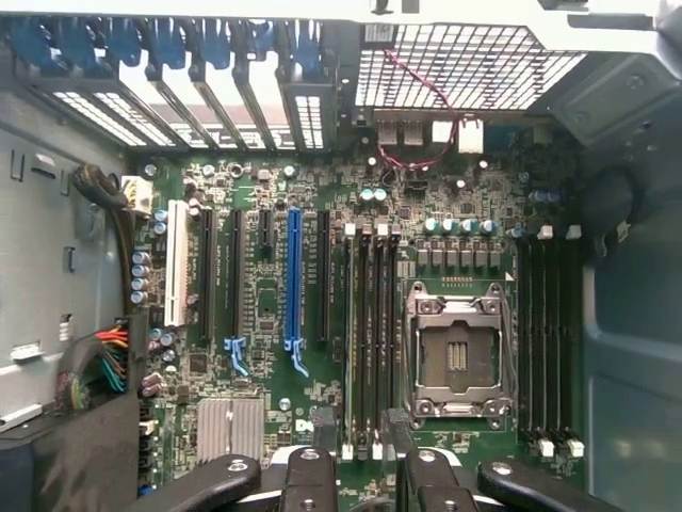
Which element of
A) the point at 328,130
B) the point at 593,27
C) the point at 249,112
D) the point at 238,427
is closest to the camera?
the point at 593,27

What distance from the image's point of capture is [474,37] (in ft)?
0.62

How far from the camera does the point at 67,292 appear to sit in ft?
0.79

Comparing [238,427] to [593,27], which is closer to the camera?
[593,27]

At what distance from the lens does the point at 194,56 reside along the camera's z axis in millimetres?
192

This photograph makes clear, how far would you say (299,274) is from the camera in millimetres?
296

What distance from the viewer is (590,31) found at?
0.569ft

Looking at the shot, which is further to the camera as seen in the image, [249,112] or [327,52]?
[249,112]

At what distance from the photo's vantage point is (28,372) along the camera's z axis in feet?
0.68

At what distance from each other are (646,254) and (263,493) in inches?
10.18

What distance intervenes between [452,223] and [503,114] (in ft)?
0.26

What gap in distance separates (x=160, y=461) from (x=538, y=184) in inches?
13.28

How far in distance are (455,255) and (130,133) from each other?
0.765 feet

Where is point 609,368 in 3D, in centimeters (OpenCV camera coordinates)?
(17.7, 7.1, 27.3)

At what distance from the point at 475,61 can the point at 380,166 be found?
0.351 feet

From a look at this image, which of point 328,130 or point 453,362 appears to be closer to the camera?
point 328,130

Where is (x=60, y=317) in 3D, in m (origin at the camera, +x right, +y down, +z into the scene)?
(-0.157, 0.032, 0.233)

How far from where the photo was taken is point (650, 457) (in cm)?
23.8

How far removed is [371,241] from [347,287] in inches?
1.44

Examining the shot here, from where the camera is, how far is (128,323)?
275mm

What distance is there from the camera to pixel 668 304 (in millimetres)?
231

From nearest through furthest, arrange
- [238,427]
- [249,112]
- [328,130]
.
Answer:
[249,112], [328,130], [238,427]

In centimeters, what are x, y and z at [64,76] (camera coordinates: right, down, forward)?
(-13.1, -8.8, 19.7)
